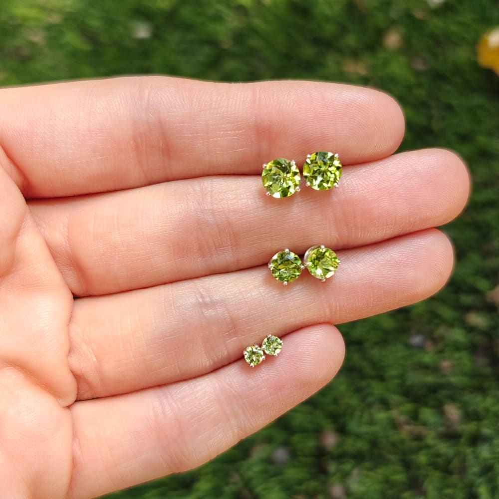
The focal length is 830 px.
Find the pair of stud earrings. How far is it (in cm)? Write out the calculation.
Position in the image: (291, 178)
Endpoints: (262, 180), (341, 166)
Span in the image = sqrt((341 - 262)**2 + (180 - 166)**2) = 80 px
Physical span ~ 1.3 cm
Depth = focal length * physical span / span in the image = 830 * 1.3 / 80 = 13.5 cm
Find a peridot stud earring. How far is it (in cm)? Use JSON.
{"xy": [321, 262], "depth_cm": 13.2}
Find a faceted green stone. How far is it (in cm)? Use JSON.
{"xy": [322, 170], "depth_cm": 13.0}
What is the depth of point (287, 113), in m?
0.132
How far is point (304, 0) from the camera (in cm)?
17.1
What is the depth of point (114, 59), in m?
0.173
